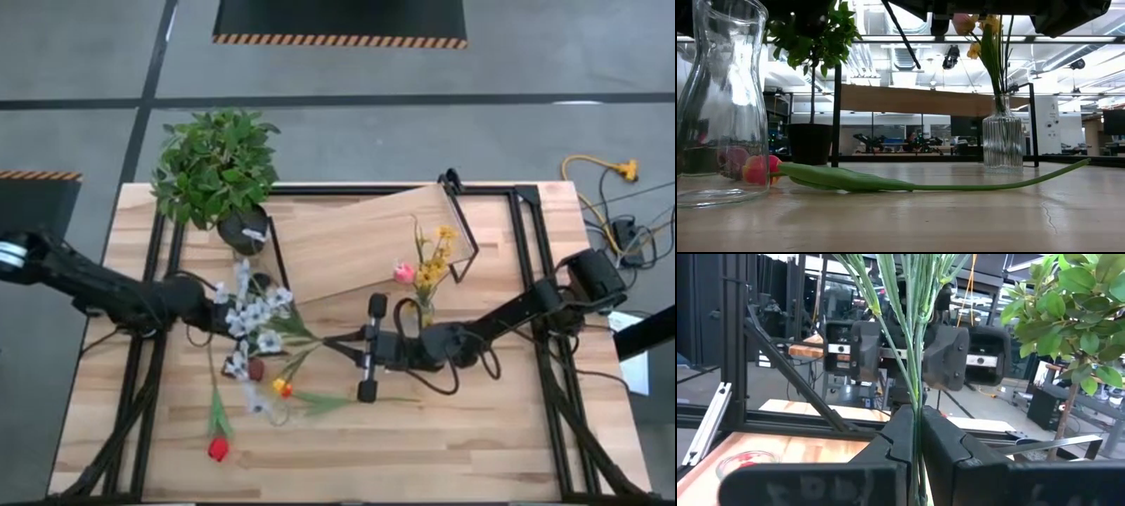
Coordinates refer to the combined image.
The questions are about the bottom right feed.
- the point at 973,414 distance from lens (centimeters): 310
- deeper of the sprays @ 916,395 and the point at 812,348: point at 812,348
- the point at 947,440 vs the point at 687,329 nearer: point at 947,440
- the point at 1041,269/the point at 710,360 farther from lens: point at 710,360
- the point at 1018,273 camera distance (centimeters): 370
- line length the sprays @ 916,395 to the point at 1018,273 (centimeters): 443
